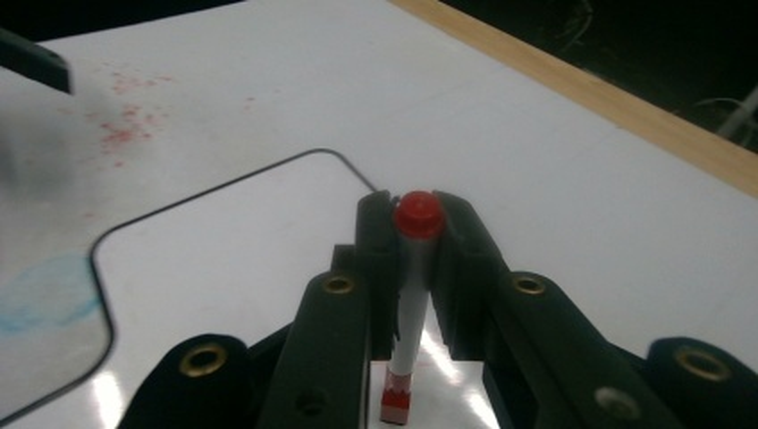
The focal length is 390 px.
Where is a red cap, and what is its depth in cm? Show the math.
Pixel: (419, 217)
Edges: (394, 215), (442, 215)
Size in the image = 442 - 394 = 48 px
Real size ~ 1.1 cm
Depth = focal length * real size / size in the image = 390 * 1.1 / 48 = 8.9 cm
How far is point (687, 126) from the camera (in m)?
0.362
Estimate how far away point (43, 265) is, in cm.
20.7
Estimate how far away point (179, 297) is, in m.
0.195
